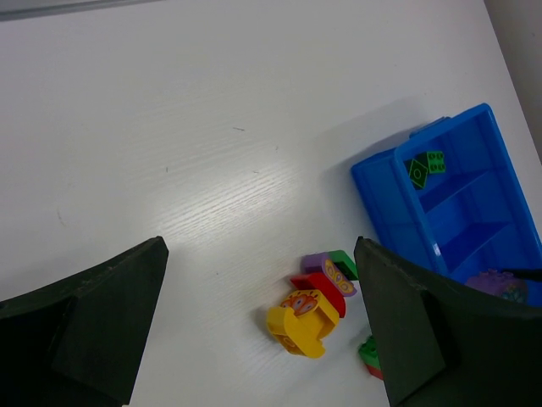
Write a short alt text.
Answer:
Gripper above toy blocks and a blue bin on a white table
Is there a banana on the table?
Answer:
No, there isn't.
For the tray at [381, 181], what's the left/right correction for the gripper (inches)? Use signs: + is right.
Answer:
+5.4
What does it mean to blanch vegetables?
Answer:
Boil briefly, then chill in ice water
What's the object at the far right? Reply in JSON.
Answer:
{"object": "blue plastic bin"}
